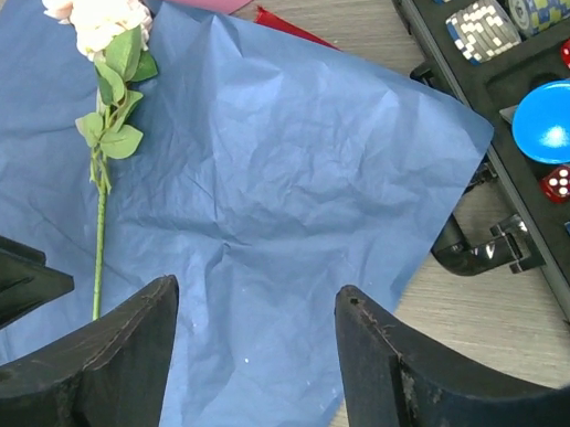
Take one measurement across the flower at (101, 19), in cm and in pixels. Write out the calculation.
Actual size ≈ 7.3 cm
Edge pixels: (73, 26), (149, 10)
Apparent size = √((149 - 73)² + (26 - 10)²) = 78 px
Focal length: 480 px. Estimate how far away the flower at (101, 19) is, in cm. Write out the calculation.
Distance = focal length · actual size / apparent size = 480 · 7.3 / 78 = 44.9 cm
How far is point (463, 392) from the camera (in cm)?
6.1
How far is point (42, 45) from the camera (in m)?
0.516
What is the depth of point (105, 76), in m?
0.432
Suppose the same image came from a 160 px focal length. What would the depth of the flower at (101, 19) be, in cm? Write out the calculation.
Distance = focal length · actual size / apparent size = 160 · 7.3 / 78 = 15.0 cm
